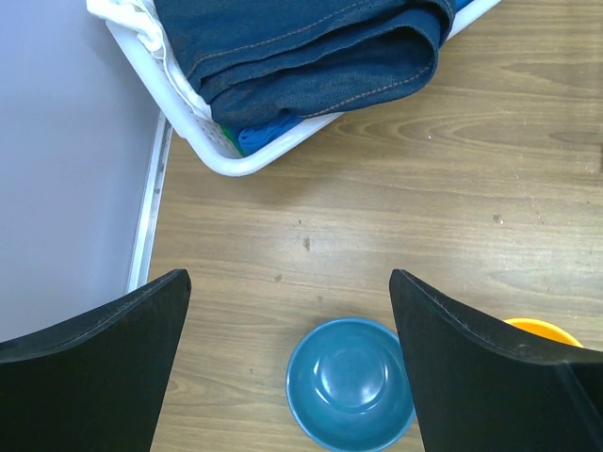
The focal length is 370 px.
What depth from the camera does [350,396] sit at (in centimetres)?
35.6

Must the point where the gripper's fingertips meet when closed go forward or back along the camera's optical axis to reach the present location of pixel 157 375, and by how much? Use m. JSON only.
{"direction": "back", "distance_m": 0.032}

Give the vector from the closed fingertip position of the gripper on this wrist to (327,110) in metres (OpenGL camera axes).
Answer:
(0.024, 0.110, -0.131)

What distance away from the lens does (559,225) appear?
361mm

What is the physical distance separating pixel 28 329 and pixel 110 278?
0.341ft

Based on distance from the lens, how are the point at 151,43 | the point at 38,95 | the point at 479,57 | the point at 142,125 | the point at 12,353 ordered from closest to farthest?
the point at 12,353, the point at 38,95, the point at 151,43, the point at 479,57, the point at 142,125

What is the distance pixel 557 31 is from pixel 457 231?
243 millimetres

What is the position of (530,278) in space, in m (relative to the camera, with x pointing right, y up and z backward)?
(0.222, -0.047, -0.358)

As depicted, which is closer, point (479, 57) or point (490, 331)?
point (490, 331)

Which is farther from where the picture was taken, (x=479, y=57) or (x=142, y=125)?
(x=142, y=125)

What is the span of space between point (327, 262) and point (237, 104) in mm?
178

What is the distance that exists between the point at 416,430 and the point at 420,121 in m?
0.313

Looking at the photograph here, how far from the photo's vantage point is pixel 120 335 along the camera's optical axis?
0.308ft

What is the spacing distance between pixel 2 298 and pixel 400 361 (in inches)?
13.19

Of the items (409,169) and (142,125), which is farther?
(142,125)

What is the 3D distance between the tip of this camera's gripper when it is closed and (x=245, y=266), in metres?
0.253

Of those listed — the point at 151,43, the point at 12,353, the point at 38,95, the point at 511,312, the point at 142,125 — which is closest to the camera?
the point at 12,353

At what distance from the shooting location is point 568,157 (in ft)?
1.212

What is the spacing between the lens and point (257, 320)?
385mm

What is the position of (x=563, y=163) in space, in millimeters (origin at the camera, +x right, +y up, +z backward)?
(263, 68, -369)

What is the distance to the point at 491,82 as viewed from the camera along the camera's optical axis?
15.36 inches

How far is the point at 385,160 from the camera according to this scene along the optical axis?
1.286ft

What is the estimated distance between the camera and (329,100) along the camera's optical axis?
0.907ft

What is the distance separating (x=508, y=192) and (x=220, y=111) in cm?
29.1

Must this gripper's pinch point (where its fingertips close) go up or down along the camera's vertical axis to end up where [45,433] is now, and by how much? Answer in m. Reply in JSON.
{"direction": "down", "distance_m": 0.020}

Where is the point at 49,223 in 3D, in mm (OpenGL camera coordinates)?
(-224, 6, -321)

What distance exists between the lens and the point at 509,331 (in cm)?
8.3
